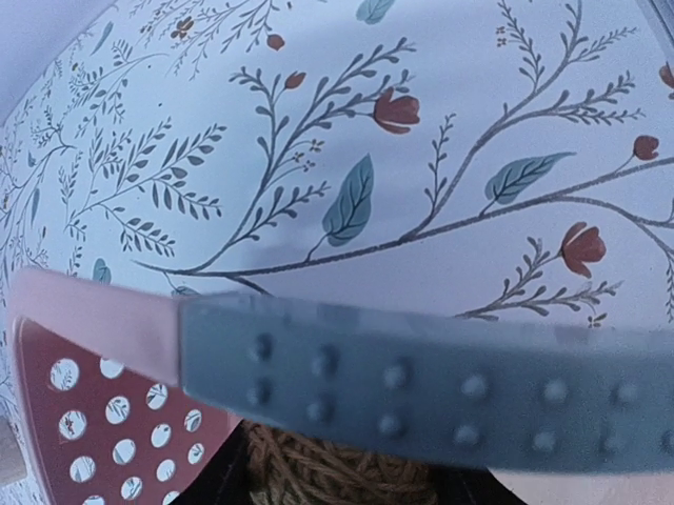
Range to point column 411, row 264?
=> In this image, the depth of point column 411, row 264 is roughly 11.0 centimetres.
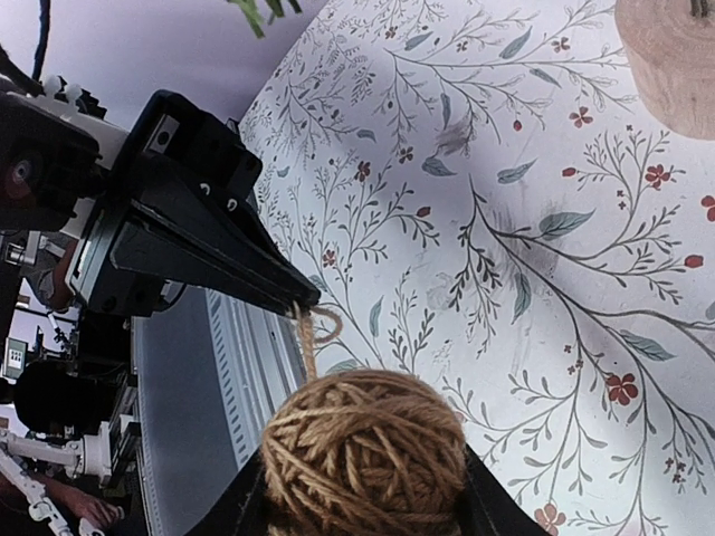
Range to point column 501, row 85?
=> In this image, the depth of point column 501, row 85 is roughly 22.7 centimetres.
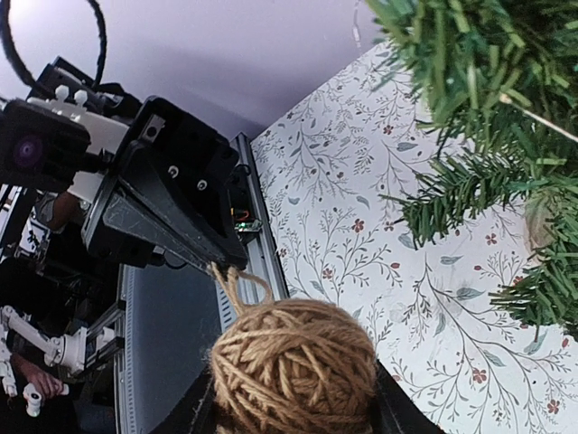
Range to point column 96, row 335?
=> In this image, the depth of point column 96, row 335 is roughly 77.2 centimetres.
